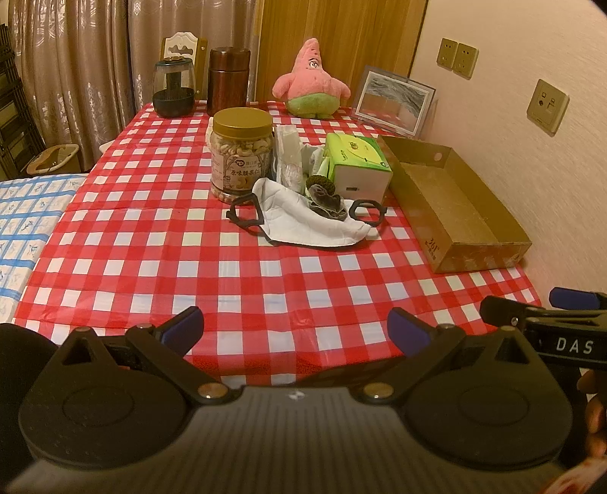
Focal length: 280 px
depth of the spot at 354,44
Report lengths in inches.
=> 28.6 in or so.
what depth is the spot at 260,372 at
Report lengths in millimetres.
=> That's 272 mm.
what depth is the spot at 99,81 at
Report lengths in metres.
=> About 1.282 m.
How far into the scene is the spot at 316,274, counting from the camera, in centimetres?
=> About 37.4 cm from the camera.
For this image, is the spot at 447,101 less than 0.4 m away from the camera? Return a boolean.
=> false
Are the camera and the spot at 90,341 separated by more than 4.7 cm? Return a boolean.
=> true
